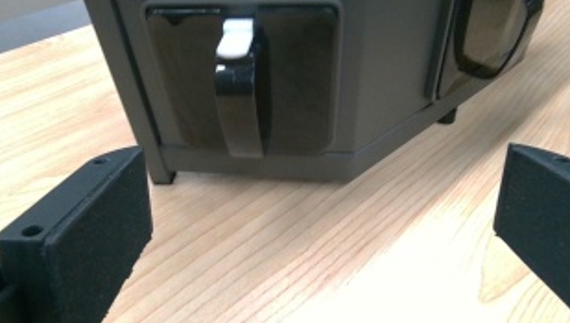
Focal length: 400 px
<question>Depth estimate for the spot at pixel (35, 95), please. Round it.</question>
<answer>Roughly 27 cm</answer>
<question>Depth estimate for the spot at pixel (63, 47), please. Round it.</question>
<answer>Roughly 33 cm</answer>
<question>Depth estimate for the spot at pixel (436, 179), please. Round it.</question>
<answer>Roughly 18 cm</answer>
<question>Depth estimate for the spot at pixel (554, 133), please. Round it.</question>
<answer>Roughly 20 cm</answer>
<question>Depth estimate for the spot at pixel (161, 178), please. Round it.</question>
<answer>Roughly 18 cm</answer>
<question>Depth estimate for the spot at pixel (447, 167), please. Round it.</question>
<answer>Roughly 19 cm</answer>
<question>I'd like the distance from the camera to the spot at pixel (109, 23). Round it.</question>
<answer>Roughly 13 cm</answer>
